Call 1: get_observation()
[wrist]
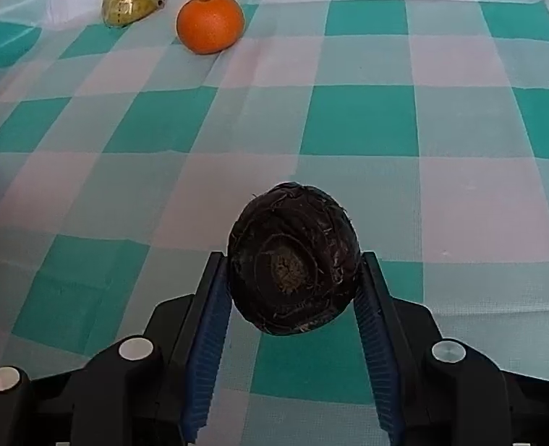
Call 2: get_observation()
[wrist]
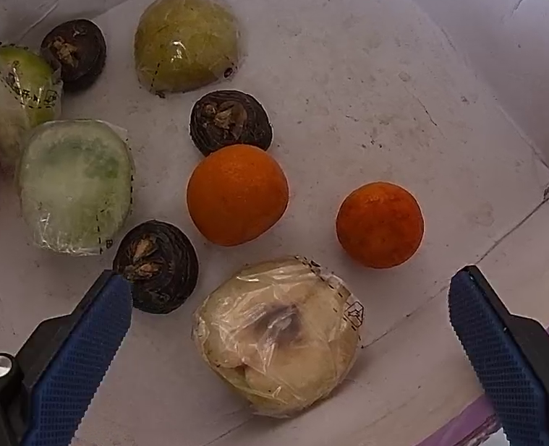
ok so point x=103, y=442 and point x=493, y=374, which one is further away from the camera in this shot Looks like point x=103, y=442.
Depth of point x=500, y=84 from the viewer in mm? Roughly 218 mm from the viewpoint.
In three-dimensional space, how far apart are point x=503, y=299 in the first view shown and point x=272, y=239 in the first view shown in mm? Close to 94 mm.
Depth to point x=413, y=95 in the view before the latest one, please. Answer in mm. About 223 mm.
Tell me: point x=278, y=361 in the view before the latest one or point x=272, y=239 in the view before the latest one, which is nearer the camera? Point x=272, y=239 in the view before the latest one is closer to the camera.
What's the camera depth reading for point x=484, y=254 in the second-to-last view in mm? Maybe 160 mm.
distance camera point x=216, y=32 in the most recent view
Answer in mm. It's roughly 209 mm from the lens.
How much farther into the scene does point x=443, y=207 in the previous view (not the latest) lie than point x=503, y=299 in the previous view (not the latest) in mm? It's 30 mm deeper.
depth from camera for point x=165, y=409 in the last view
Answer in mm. The camera is 195 mm from point x=165, y=409 in the last view.
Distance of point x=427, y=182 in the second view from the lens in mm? Approximately 216 mm.
